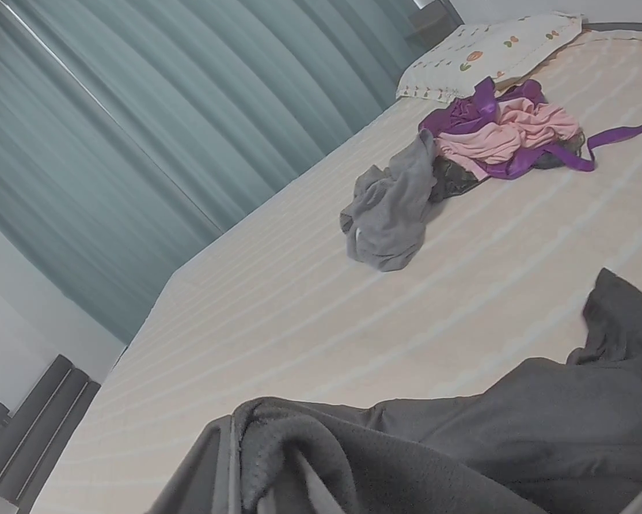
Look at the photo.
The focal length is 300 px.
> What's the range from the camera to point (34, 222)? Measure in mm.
~1636 mm
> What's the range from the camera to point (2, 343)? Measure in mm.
~1415 mm
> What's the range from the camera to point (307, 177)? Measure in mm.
~1310 mm
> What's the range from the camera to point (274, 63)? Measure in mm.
~1401 mm
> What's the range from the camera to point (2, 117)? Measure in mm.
~1201 mm
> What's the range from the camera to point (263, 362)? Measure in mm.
~506 mm
